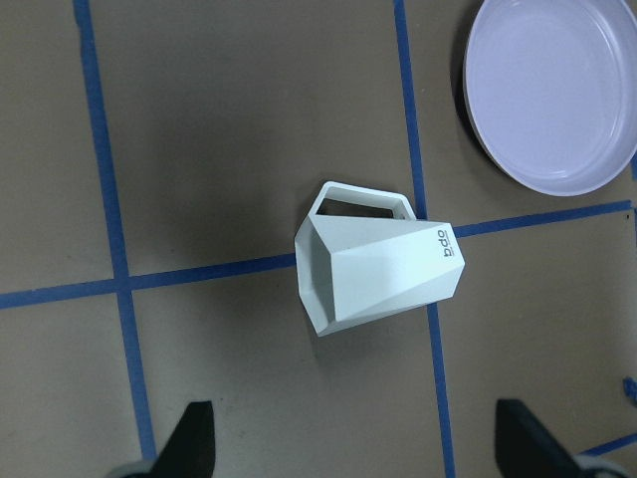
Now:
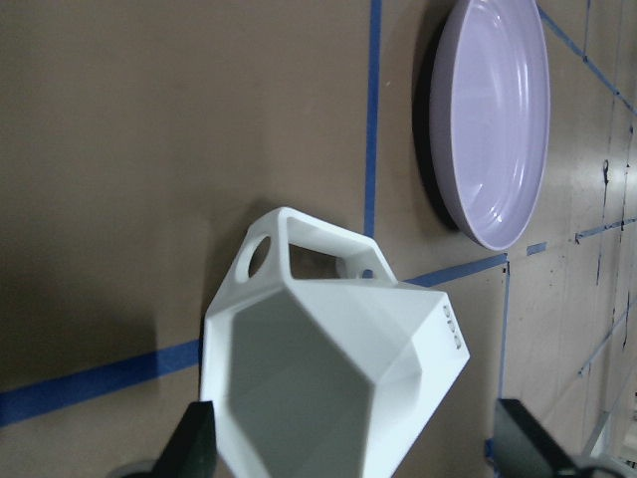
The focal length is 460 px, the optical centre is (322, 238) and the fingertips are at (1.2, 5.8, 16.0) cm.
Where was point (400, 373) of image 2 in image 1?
[361, 254]
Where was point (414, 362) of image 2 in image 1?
[379, 252]
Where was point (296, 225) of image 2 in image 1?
[341, 191]
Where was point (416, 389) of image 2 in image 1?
[380, 267]
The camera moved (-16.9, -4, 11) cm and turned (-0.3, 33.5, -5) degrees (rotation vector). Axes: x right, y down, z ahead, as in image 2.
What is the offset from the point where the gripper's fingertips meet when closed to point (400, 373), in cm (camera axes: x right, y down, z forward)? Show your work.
Match in image 1: (361, 254)
Lens distortion: small
Without the rotation = (361, 254) rotated by (0.3, -33.5, 5) degrees = (69, 244)
Shift in x = 69 - 400 = -331 px
Pixels from centre = 69 - 322 = -253 px
Depth = (focal length × move right - pixels from centre × move ahead) / shift = (460 × (-16.9) - (-253) × 11) / (-331) = (-7774 - (-2783)) / (-331) = -4991 / (-331) = 15.1 cm
Right of the camera = (x - centre x) × depth / focal length = (400 - 322) × 15.1 / 460 = 2.6 cm
Down from the camera = (y - centre y) × depth / focal length = (373 - 238) × 15.1 / 460 = 4.4 cm
Offset = (right, down, depth) - fingertips = (2.6, 4.4, 15.1) - (1.2, 5.8, 16.0) = (1.4, -1.4, -0.9) cm
Would closing now pinch that exact spot? maybe
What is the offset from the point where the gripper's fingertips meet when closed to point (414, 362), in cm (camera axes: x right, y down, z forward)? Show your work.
Match in image 1: (379, 252)
Lens distortion: small
Without the rotation = (379, 252) rotated by (0.3, -33.5, 5) degrees = (92, 243)
Shift in x = 92 - 414 = -322 px
Pixels from centre = 92 - 322 = -230 px
Depth = (focal length × move right - pixels from centre × move ahead) / shift = (460 × (-16.9) - (-230) × 11) / (-322) = (-7774 - (-2530)) / (-322) = -5244 / (-322) = 16.3 cm
Right of the camera = (x - centre x) × depth / focal length = (414 - 322) × 16.3 / 460 = 3.3 cm
Down from the camera = (y - centre y) × depth / focal length = (362 - 238) × 16.3 / 460 = 4.4 cm
Offset = (right, down, depth) - fingertips = (3.3, 4.4, 16.3) - (1.2, 5.8, 16.0) = (2.1, -1.4, 0.3) cm
Would closing now pinch that exact spot? maybe
